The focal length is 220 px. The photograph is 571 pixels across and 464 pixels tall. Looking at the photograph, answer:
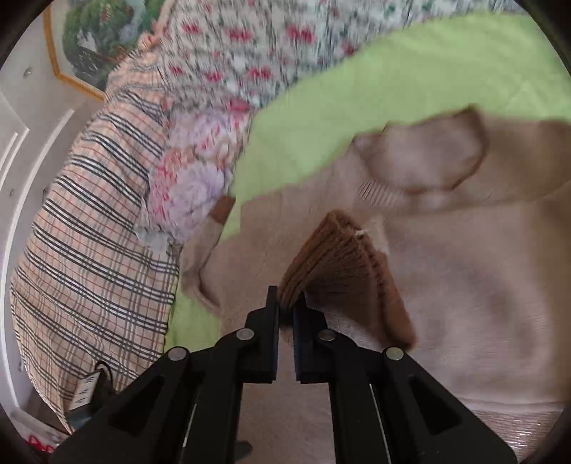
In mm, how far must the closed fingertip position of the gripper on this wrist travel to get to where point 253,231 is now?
114

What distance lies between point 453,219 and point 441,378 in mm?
96

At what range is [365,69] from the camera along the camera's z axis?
19.0 cm

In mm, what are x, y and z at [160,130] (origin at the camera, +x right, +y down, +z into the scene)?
(-334, -294, 483)

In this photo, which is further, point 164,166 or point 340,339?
point 164,166

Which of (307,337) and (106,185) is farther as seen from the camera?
(106,185)

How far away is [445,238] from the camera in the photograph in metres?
0.109

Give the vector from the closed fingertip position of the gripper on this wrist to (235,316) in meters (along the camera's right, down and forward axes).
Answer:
(-0.049, 0.043, 0.081)

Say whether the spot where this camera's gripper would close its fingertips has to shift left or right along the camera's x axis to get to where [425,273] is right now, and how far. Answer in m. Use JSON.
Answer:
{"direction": "right", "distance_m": 0.082}

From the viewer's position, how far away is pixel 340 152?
20.7 centimetres

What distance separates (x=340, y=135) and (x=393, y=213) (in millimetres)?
116

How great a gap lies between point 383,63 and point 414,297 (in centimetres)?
24.6

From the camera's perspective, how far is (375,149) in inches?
6.72

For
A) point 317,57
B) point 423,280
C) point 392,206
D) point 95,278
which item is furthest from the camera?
point 95,278

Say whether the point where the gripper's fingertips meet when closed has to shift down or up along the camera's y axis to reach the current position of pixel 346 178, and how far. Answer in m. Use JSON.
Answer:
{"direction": "up", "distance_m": 0.084}

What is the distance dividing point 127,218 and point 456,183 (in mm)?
643

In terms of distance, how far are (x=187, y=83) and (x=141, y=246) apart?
0.421m

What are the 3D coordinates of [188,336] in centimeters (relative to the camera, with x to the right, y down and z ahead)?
(-16.9, 17.6, 34.2)

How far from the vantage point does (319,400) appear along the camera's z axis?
0.376 ft

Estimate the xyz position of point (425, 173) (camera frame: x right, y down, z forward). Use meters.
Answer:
(0.109, -0.049, 0.137)

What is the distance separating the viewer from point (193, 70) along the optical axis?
0.336 metres

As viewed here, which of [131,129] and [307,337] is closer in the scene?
[307,337]

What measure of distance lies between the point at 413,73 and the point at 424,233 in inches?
6.74

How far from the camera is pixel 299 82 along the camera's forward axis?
302 millimetres

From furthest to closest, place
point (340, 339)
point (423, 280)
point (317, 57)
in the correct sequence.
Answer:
point (317, 57), point (423, 280), point (340, 339)

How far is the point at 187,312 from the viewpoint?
0.385m

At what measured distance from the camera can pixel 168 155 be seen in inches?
18.28
